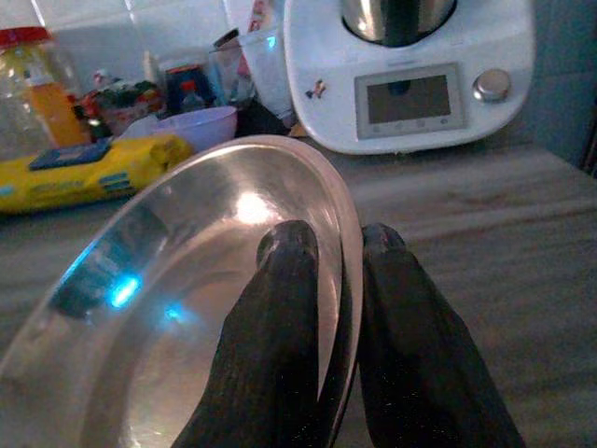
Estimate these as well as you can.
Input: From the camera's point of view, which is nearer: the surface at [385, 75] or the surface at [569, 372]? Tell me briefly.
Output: Looks like the surface at [569, 372].
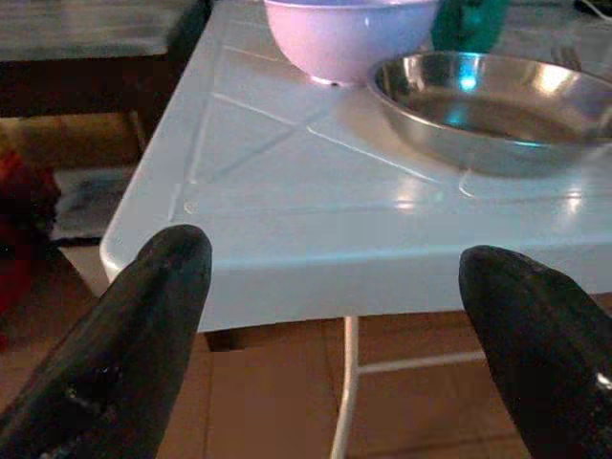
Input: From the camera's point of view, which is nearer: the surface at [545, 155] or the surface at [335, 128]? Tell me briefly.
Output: Looks like the surface at [545, 155].
